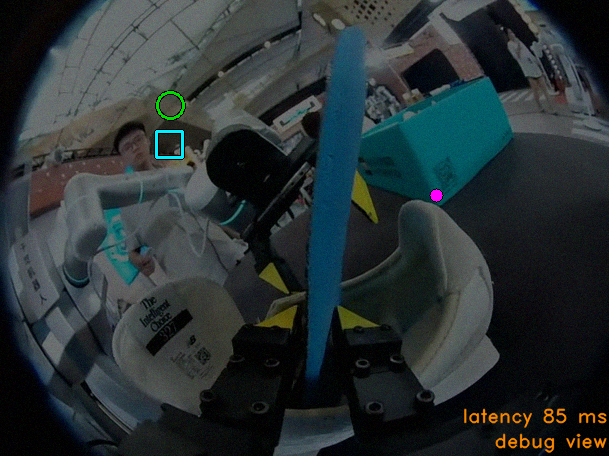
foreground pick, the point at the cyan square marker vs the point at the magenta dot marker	the point at the magenta dot marker
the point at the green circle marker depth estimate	3.61 m
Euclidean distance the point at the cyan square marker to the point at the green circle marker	1.47 m
